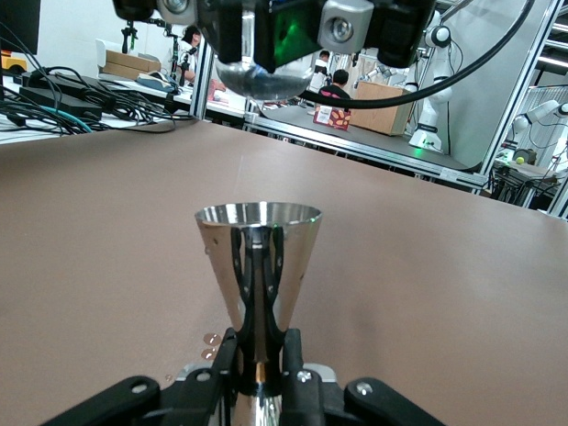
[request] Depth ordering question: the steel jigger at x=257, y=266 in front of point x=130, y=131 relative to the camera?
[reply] Yes
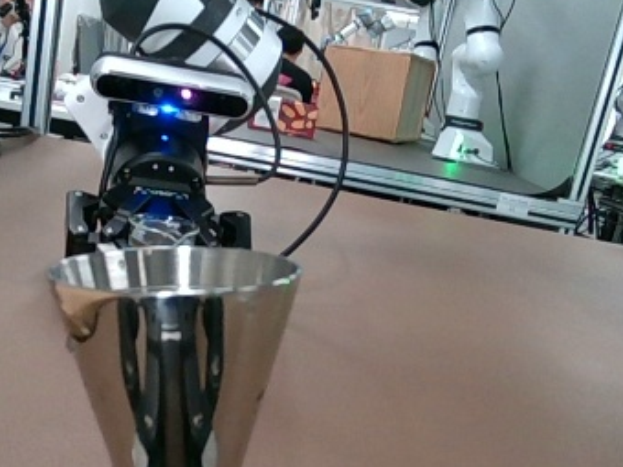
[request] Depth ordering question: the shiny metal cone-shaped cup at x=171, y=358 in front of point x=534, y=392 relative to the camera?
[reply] Yes
